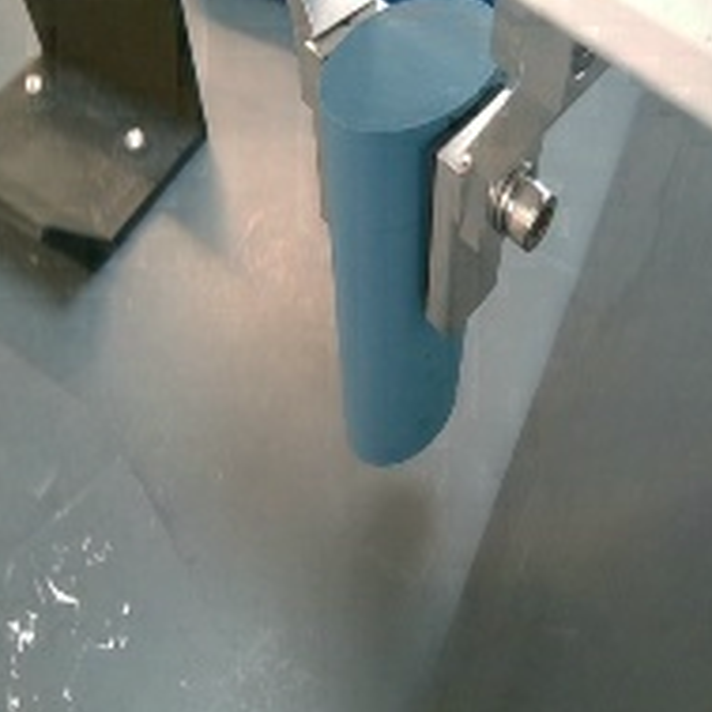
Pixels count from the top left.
Q1. Estimate the distance from the camera to the spot at pixel [495, 337]. (Unit: millimetres) Leave out the unit.
A1. 268

Q2. For the log: distance between the spot at pixel [310, 28] and the spot at pixel [668, 50] in millimetres? Leave out the unit.
A2. 92

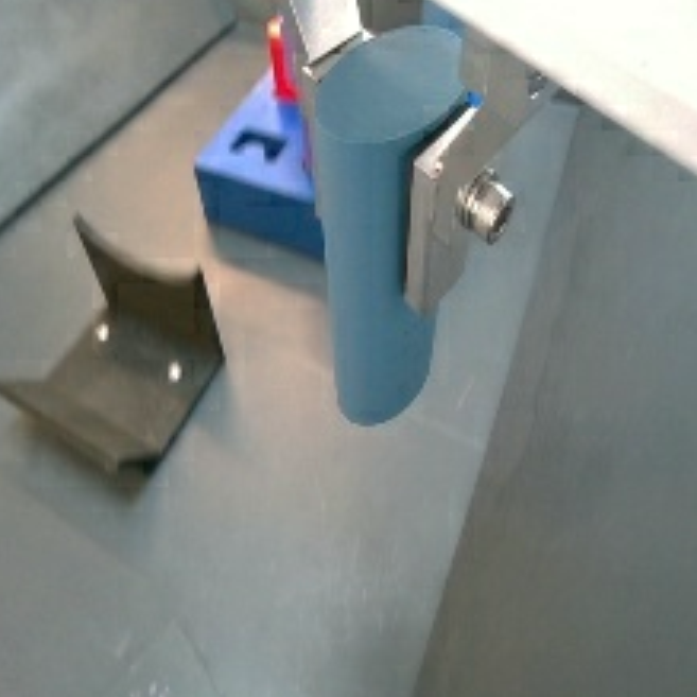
Q3. Estimate the distance from the camera to the spot at pixel [81, 431]. (Unit: millimetres) Leave out the unit.
A3. 333

Q4. For the log: distance between the spot at pixel [555, 246] and the spot at pixel [103, 609] in millimetres? Leave out the unit.
A4. 397

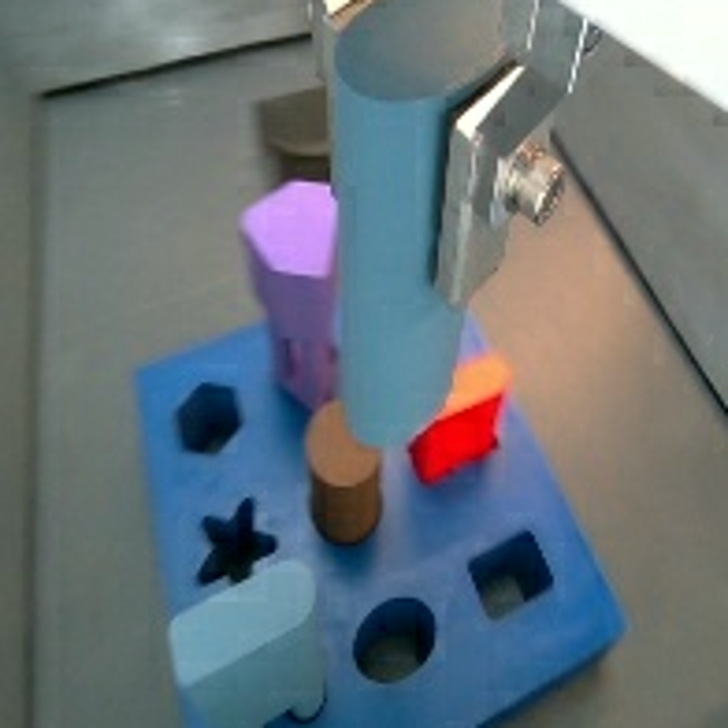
Q5. Estimate the distance from the camera to the spot at pixel [514, 235]. (Unit: millimetres) Leave out the unit.
A5. 521

Q6. For the log: distance between the spot at pixel [217, 503] and the spot at pixel [514, 235] in millimetres? Leave out the unit.
A6. 320

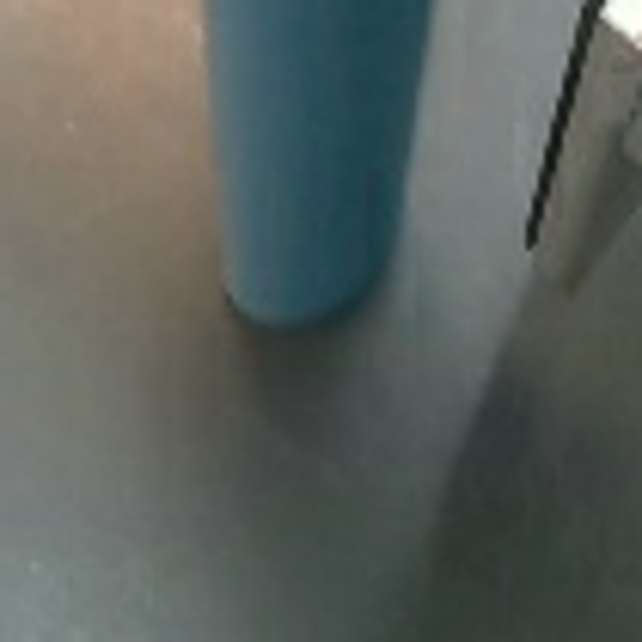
Q7. Estimate the distance from the camera to the spot at pixel [333, 492]. (Unit: millimetres) Leave out the unit.
A7. 185

Q8. For the log: distance between the spot at pixel [21, 290] and the spot at pixel [76, 21] in millimetres? Leave out the unit.
A8. 55

